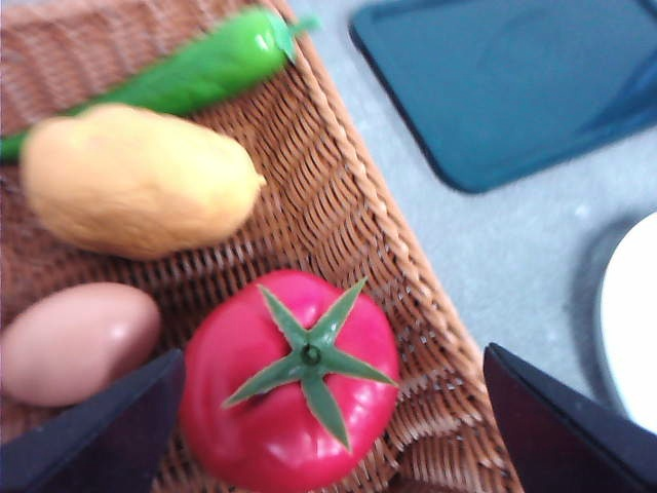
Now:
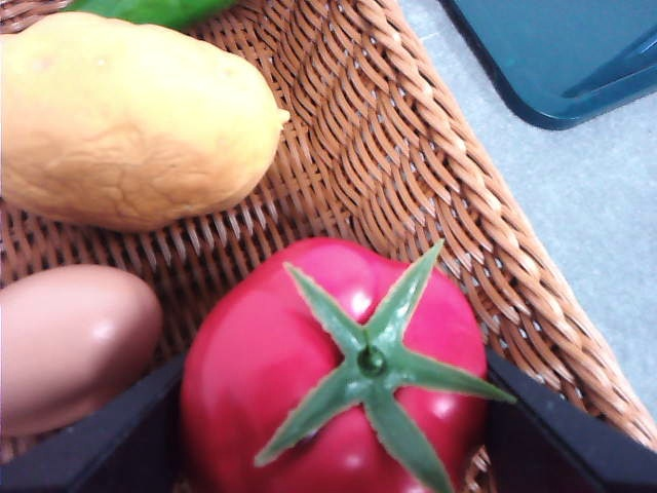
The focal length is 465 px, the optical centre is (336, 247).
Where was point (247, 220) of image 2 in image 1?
[229, 254]
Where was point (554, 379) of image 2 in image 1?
[443, 372]
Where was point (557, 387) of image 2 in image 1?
[445, 378]
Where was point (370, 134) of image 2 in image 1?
[324, 195]
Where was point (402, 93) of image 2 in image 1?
[346, 169]
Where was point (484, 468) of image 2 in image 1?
[402, 450]
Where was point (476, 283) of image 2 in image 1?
[393, 304]
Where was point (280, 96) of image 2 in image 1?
[261, 163]
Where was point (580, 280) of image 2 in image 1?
[486, 309]
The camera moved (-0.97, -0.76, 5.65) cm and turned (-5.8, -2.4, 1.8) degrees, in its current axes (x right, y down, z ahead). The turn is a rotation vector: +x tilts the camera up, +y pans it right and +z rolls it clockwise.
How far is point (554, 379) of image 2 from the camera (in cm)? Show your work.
In image 1: (443, 372)
Lens distortion: small
With the camera's turn undone = (443, 372) rotated by (5.8, 2.4, -1.8) degrees = (464, 320)
Shift in x = 464 − 554 = -90 px
Pixels from centre = 464 − 336 = 128 px
Depth = (focal length × move right − pixels from centre × move ahead) ÷ shift = (465 × (-0.97) − 128 × 5.65) ÷ (-90) = (-451.05 − 723.2) ÷ (-90) = -1174.25 ÷ (-90) = 13.0 cm
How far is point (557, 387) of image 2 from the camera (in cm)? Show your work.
In image 1: (445, 378)
Lens distortion: small
With the camera's turn undone = (445, 378) rotated by (5.8, 2.4, -1.8) degrees = (466, 326)
Shift in x = 466 − 557 = -91 px
Pixels from centre = 466 − 336 = 130 px
Depth = (focal length × move right − pixels from centre × move ahead) ÷ shift = (465 × (-0.97) − 130 × 5.65) ÷ (-91) = (-451.05 − 734.5) ÷ (-91) = -1185.55 ÷ (-91) = 13.0 cm
